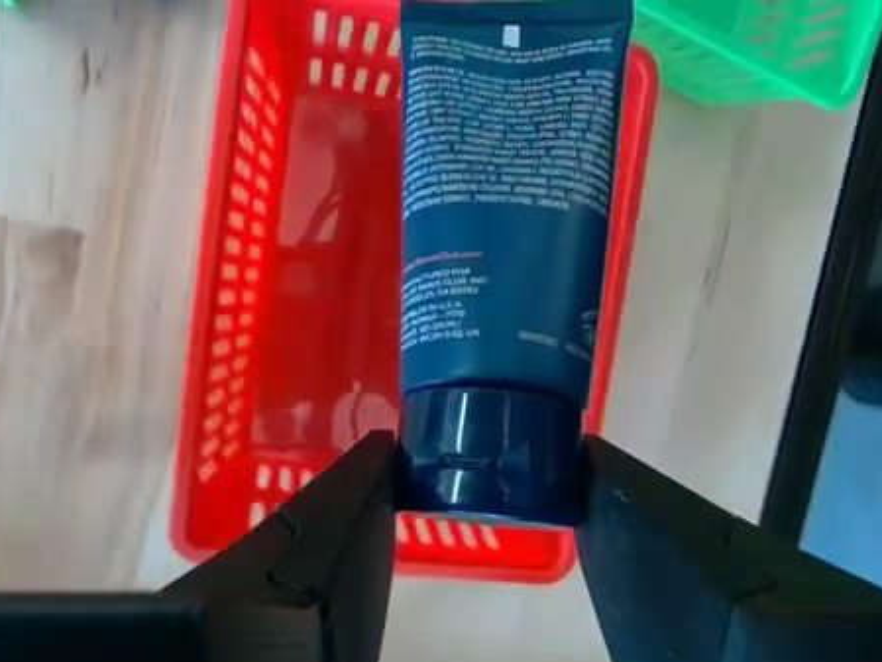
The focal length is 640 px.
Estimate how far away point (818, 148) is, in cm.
25.3
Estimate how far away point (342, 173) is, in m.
0.213
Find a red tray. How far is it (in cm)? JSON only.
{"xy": [291, 370], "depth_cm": 21.9}
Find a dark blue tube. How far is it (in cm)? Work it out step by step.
Position in the image: (515, 65)
Endpoints: (403, 262), (604, 262)
Apparent size = 604 - 403 = 201 px
Actual size ≈ 2.9 cm
Distance from the camera = focal length * actual size / apparent size = 640 * 2.9 / 201 = 9.2 cm
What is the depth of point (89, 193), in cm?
20.3
